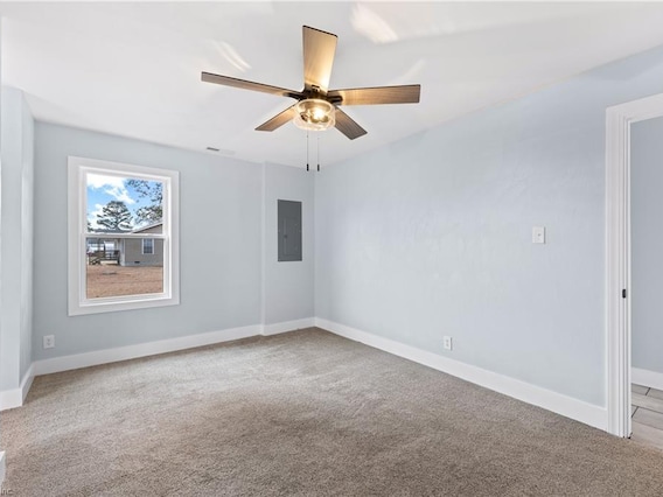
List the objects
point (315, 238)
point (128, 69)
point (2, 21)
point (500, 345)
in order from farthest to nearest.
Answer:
point (315, 238)
point (500, 345)
point (128, 69)
point (2, 21)

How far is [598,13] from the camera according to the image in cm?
177

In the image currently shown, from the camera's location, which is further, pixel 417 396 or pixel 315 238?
pixel 315 238

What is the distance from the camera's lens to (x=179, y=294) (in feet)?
14.0

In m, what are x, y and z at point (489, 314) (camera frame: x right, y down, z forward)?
(1.42, 0.59, 2.99)

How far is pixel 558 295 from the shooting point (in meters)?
2.52

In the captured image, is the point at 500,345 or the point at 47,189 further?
the point at 47,189

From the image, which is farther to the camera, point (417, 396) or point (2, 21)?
point (417, 396)

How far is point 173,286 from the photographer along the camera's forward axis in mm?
4235

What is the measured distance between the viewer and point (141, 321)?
159 inches

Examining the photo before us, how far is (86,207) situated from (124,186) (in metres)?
0.44

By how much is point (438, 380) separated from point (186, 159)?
384cm

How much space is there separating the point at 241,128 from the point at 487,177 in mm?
2486

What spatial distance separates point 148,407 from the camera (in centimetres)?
274

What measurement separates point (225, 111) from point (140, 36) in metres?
1.08

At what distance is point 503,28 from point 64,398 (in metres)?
4.17

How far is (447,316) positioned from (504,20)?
2.48 meters

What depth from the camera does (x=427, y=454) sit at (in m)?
2.05

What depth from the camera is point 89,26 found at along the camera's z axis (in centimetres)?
198

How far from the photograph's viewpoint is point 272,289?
16.3 feet

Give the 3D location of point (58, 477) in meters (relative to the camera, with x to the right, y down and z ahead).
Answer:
(-1.49, 1.25, 1.93)

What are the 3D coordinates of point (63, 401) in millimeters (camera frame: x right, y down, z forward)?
(-2159, 1241, 2852)

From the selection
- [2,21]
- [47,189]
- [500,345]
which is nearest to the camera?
[2,21]
